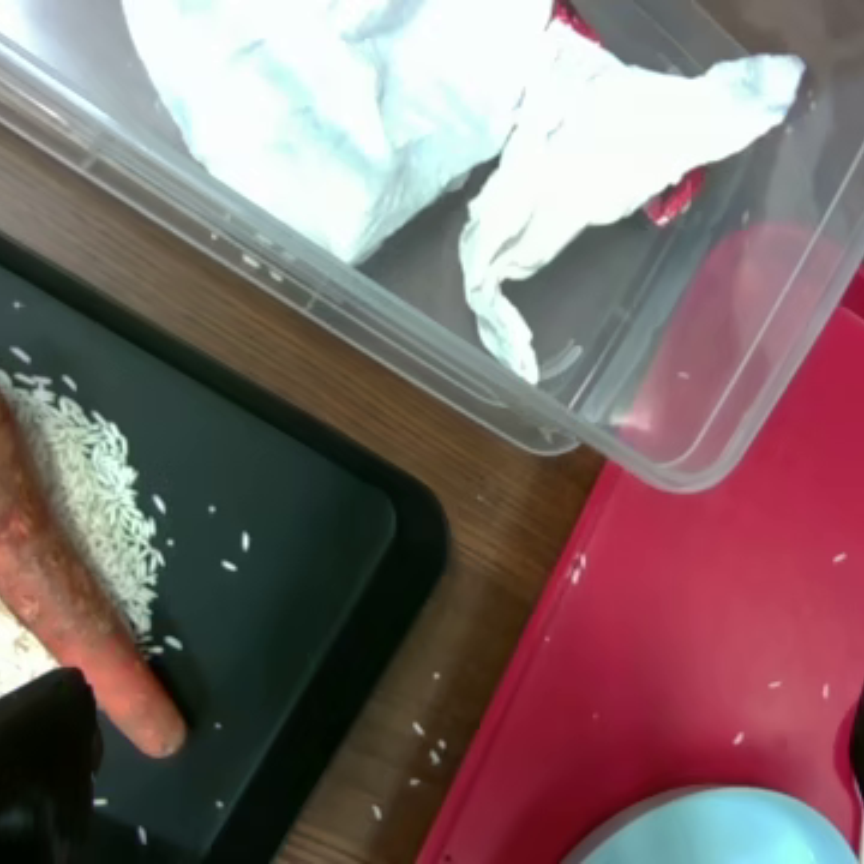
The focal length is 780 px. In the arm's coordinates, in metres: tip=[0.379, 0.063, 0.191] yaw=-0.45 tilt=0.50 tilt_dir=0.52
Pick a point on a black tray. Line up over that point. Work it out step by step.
Black tray: pixel (291, 625)
Spot straight below the gripper: (316, 500)
Gap right in the image ~ -0.008 m
Gap up in the image ~ -0.047 m
Image right, in the arm's axes = (cos(yaw), sin(yaw)) = (cos(-0.45), sin(-0.45)) = (0.900, -0.435)
Image up, in the arm's axes = (-sin(yaw), cos(yaw)) = (0.435, 0.900)
Move = gap right * image right + gap up * image up = -0.008 * (0.900, -0.435) + (-0.047) * (0.435, 0.900) = (-0.028, -0.039) m
Goal = tip + move = (0.379, 0.063) + (-0.028, -0.039) = (0.351, 0.024) m
Distance to move = sqrt((-0.028)**2 + (-0.039)**2) = 0.048 m
Lined up already (within 0.02 m)? 0.048 >= 0.02, so no
